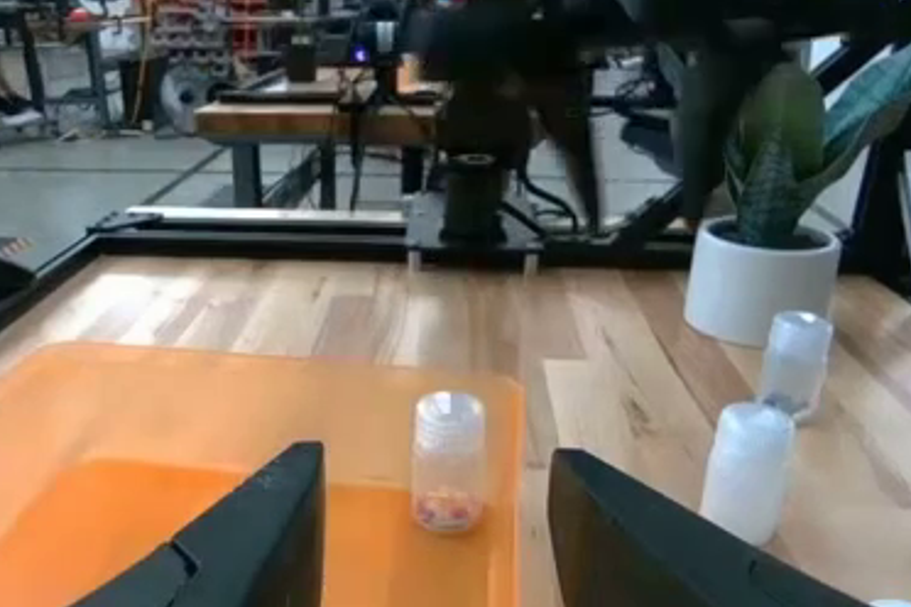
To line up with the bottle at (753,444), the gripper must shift right.
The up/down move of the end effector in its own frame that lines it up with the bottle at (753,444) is 10.4 cm down.
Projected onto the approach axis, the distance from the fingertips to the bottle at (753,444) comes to 22.3 cm.
